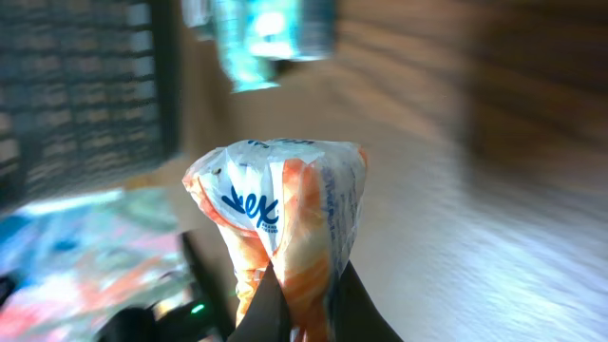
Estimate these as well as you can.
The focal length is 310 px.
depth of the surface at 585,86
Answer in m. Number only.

0.093

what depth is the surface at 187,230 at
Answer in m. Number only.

0.667

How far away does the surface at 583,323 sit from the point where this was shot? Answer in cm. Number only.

10.4

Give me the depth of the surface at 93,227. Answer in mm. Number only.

886

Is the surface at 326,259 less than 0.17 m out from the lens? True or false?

true

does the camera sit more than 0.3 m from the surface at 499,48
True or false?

false

